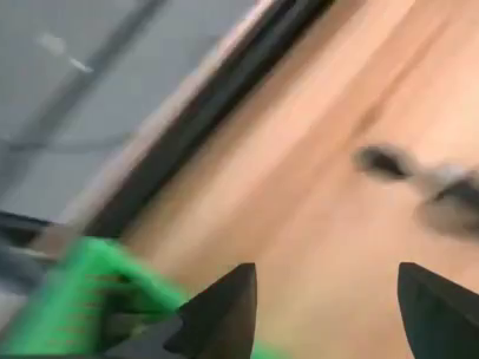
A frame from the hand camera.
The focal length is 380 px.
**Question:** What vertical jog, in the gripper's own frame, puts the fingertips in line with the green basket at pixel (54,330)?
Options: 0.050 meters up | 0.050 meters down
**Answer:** 0.050 meters down

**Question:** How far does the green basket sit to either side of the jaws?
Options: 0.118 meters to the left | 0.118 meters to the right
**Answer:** 0.118 meters to the left

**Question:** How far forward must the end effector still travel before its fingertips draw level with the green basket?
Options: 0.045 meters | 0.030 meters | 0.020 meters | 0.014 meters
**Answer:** 0.045 meters

